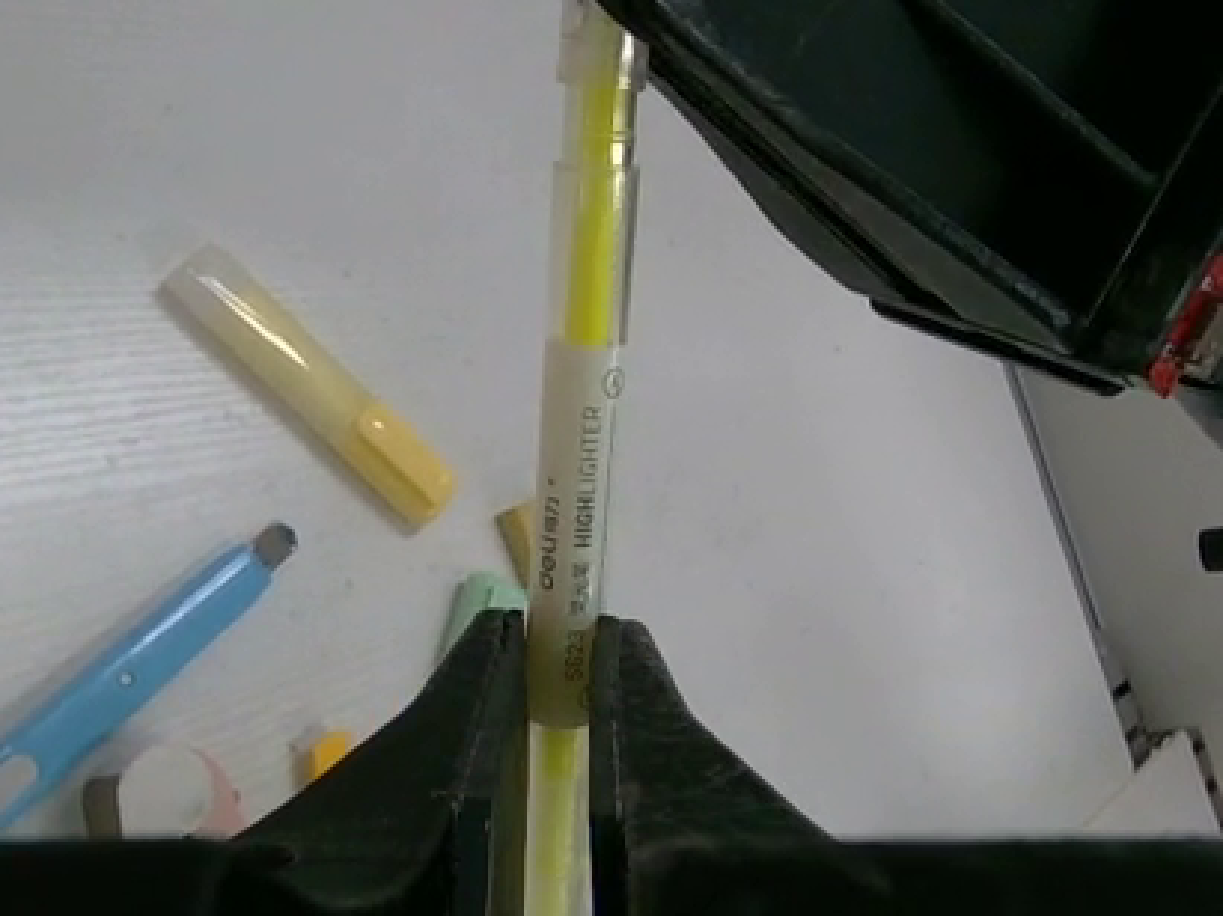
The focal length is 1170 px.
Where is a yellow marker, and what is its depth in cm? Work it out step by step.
Pixel: (212, 286)
Endpoints: (187, 262), (441, 508)
Size in pixels = √((441 − 187)² + (508 − 262)²) = 354 px
Real size ≈ 11.7 cm
Depth = focal length × real size ÷ size in pixels = 1170 × 11.7 ÷ 354 = 38.7 cm
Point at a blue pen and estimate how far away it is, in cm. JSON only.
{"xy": [93, 703], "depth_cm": 31.9}
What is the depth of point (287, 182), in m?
0.412
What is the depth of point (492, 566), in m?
0.436
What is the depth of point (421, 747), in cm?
9.8
